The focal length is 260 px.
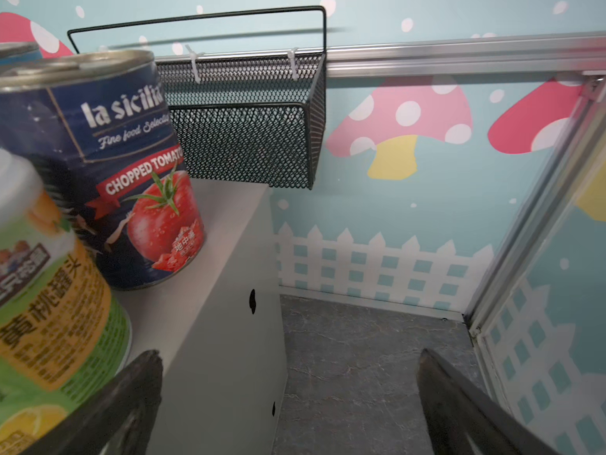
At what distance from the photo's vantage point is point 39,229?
8.0cm

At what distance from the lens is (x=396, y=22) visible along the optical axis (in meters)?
0.317

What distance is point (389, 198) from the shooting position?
1.476ft

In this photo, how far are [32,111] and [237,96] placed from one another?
31.4 cm

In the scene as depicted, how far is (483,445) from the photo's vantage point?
0.068 m

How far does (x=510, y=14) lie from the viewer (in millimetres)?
297

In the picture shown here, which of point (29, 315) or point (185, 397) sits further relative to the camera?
point (185, 397)

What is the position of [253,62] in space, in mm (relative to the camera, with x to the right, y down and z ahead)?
(-65, -201, 330)

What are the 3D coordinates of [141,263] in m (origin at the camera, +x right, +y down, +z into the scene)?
(-0.091, 0.019, 0.142)

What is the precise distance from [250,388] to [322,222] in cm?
31.0

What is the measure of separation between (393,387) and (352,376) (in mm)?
65

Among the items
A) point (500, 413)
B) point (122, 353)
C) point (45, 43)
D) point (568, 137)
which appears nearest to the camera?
point (500, 413)

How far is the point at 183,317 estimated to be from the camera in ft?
0.454

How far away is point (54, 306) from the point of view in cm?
8.5

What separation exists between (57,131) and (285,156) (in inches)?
6.86

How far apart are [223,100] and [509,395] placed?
0.648 meters

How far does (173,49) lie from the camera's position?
0.375m

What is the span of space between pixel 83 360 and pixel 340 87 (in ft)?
1.250

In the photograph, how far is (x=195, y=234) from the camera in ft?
0.547

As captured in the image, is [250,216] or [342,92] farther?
[342,92]

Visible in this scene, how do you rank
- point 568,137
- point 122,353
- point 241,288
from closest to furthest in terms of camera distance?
point 122,353, point 241,288, point 568,137

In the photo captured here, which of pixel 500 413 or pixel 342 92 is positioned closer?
pixel 500 413

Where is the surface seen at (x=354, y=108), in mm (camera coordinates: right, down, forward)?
(73, -161, 379)
